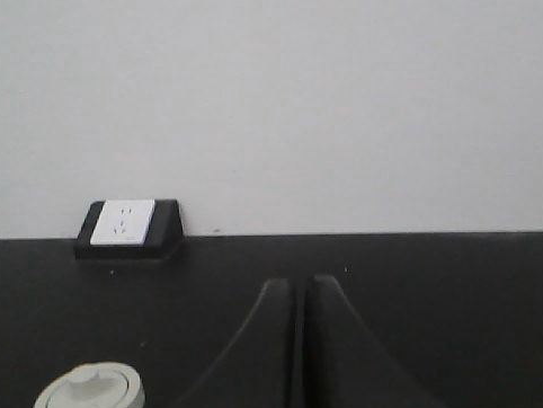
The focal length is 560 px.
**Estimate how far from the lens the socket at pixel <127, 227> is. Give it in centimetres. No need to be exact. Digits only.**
89

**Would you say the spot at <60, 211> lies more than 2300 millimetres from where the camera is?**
No.

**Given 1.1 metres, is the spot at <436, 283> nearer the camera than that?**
Yes.

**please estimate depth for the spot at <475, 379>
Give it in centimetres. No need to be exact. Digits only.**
54

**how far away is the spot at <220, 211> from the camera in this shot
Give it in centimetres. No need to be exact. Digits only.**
93

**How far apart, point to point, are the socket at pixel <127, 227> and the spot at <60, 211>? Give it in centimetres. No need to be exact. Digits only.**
16

